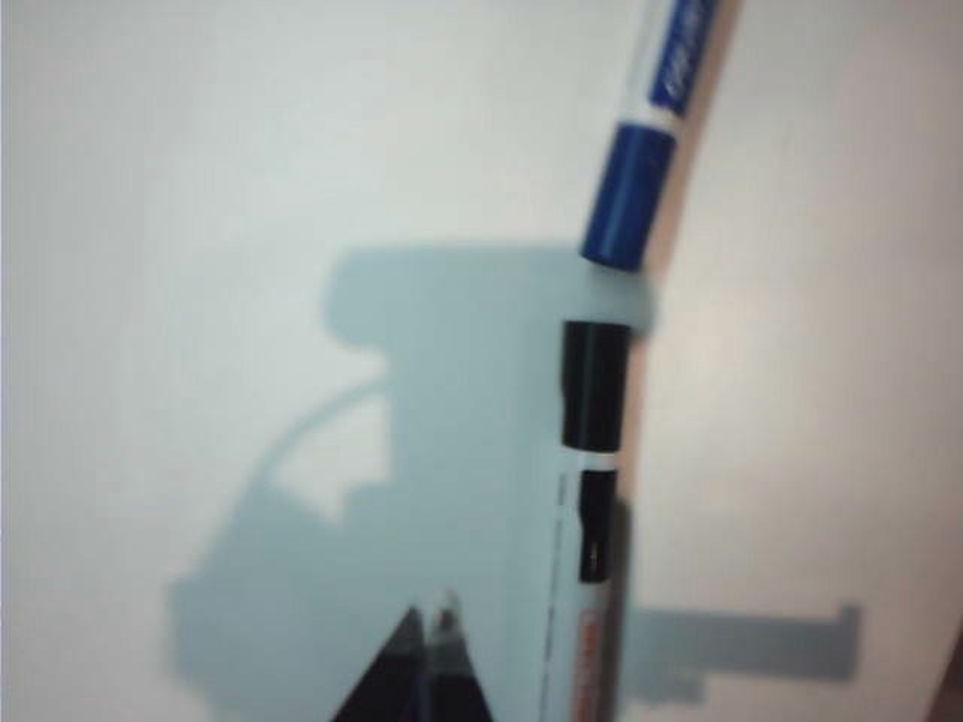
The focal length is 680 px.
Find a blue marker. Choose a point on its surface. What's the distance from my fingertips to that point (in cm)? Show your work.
Where the fingertips would meet: at (427, 636), depth ≈ 9.5 cm
Blue marker: at (677, 23), depth ≈ 15.3 cm
Ahead = object depth − fingertip depth = 15.3 − 9.5 = 5.8 cm
Right of the fingertips ≈ 5.0 cm
Down from the fingertips ≈ -11.4 cm
Distance = √(ahead² + right² + down²) = √(5.8² + 5.0² + (-11.4)²) = 13.7 cm
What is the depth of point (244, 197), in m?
0.190
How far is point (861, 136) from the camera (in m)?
0.161
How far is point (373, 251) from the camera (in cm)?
18.5
